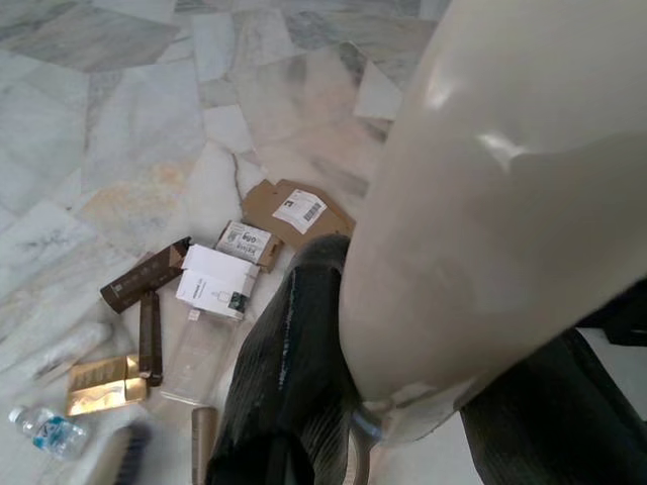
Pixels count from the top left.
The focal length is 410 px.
> Between the scattered boxes seen at [217, 284] and the spot at pixel [283, 142], which is nearer the lens?
scattered boxes seen at [217, 284]
> Is the spot at pixel [151, 179] nearer than 40 cm to the camera or not? Write 1 for yes and 0 for no.
0
> I'm wondering how far the scattered boxes seen at [217, 284] is from the spot at pixel [194, 170]. In centimetres, please. Digits only.
35.2
> Straight-line distance, the spot at pixel [331, 172] to the spot at pixel [151, 179] (centimetres)? Digits only.
43.7
> Depth to the spot at pixel [203, 211], please. In centimetres, please. Digits only.
94.9
> How far does the spot at pixel [194, 170] lie from the point of view of this shot (centimetres)? Digits only.
101.0
> how far is the spot at pixel [203, 211] from the spot at pixel [532, 65] in real life
In centimetres, please. Digits only.
94.8
> Would you say the spot at pixel [532, 65] is behind the spot at pixel [331, 172], depth-wise, from the camera's view? Write 1 for yes and 0 for no.
0
